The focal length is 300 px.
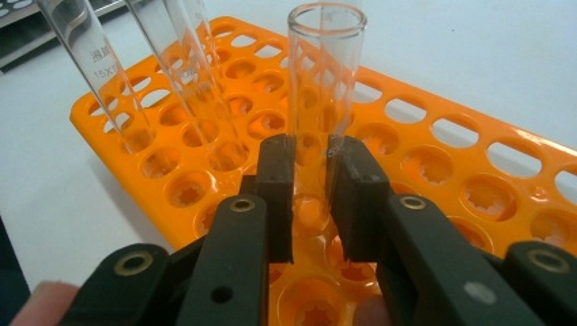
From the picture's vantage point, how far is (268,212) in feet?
0.265

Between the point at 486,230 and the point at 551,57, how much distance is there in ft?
0.629

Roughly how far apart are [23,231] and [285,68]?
0.186 m

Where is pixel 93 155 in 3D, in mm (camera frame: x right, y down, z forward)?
(-141, -6, 212)

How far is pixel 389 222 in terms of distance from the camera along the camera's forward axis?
73 millimetres

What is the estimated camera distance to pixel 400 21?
0.263m

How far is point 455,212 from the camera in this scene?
0.333ft

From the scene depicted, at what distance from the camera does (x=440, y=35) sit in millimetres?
242

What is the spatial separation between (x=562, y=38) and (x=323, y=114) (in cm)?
25.5

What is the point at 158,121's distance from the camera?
15.1 cm

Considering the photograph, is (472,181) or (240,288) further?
(472,181)

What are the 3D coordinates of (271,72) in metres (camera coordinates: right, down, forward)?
(-0.009, -0.050, 0.162)

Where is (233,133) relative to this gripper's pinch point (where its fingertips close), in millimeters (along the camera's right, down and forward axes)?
(-33, -22, 22)

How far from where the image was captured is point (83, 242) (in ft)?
0.554

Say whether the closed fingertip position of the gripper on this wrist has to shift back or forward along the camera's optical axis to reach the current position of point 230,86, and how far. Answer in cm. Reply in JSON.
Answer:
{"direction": "forward", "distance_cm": 4.6}

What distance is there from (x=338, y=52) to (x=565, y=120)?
0.619 ft

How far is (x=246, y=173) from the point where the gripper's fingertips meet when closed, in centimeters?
3.0

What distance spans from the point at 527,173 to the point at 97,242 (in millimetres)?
241

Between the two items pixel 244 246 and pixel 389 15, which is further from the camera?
pixel 389 15

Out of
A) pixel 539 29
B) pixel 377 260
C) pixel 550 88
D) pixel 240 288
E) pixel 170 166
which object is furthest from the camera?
pixel 539 29

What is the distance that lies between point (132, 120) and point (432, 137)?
129 mm

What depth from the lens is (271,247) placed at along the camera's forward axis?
83mm

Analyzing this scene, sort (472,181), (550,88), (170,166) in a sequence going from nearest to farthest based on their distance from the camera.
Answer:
1. (472,181)
2. (170,166)
3. (550,88)

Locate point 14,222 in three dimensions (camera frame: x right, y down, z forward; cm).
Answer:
(-17.2, 3.7, 18.5)

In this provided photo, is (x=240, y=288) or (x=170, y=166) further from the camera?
(x=170, y=166)

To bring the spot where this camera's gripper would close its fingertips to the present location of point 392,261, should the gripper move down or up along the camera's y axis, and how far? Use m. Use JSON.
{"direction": "down", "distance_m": 0.017}

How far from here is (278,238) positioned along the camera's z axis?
8.2cm
